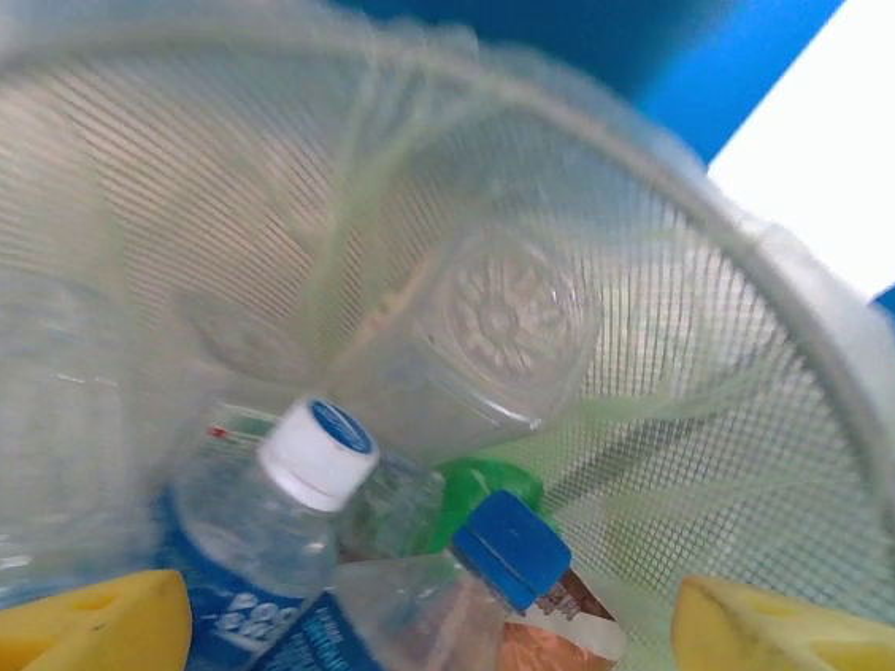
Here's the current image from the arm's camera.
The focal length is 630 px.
Q: If crop_x is updated from the blue cap at column 503, row 540's center x to the bottle at column 249, row 543's center x, does the crop move toward the right or left?
A: left
Q: Filling the blank in 'the white cap at column 318, row 456 is to the ___ of the blue cap at column 503, row 540', which word makes it false, right or left?
A: right
Q: Relative to the bottle at column 249, row 543, is steering to the left a move away from or toward it?
A: toward
